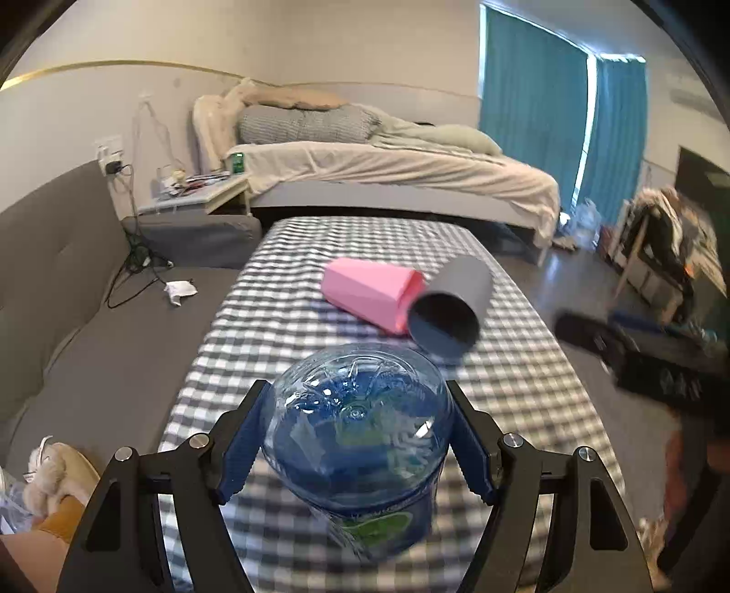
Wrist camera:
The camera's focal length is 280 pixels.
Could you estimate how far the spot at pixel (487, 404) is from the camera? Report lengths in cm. 21 cm
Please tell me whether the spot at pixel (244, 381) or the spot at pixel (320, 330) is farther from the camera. the spot at pixel (320, 330)
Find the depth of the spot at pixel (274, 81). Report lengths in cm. 201 cm
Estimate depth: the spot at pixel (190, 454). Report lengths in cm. 6 cm
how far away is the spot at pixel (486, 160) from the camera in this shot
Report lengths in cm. 132 cm
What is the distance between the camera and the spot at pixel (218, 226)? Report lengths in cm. 73 cm
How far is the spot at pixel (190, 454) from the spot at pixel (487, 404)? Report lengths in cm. 22 cm
